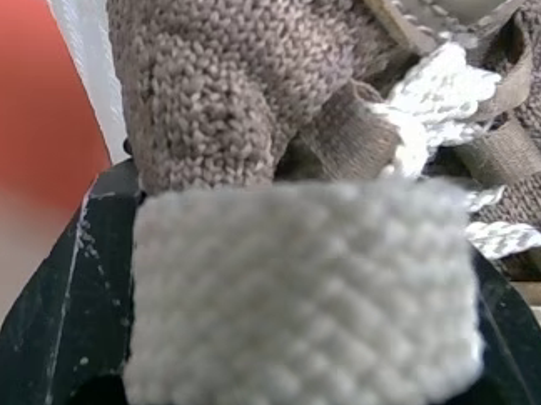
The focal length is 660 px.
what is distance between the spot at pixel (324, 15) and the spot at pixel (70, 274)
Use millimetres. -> Roughly 37 millimeters in a straight line.
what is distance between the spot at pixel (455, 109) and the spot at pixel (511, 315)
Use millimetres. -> Roughly 24 millimeters in a straight line.
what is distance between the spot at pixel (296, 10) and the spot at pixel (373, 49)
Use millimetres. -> Roughly 12 millimeters in a straight line.
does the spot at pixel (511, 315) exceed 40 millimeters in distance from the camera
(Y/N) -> Y
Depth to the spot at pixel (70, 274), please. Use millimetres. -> 64 millimeters from the camera.
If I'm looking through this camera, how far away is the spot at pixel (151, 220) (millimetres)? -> The spot at pixel (151, 220) sits about 61 millimeters away.
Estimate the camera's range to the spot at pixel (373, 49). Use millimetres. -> I'd say 73 millimeters.
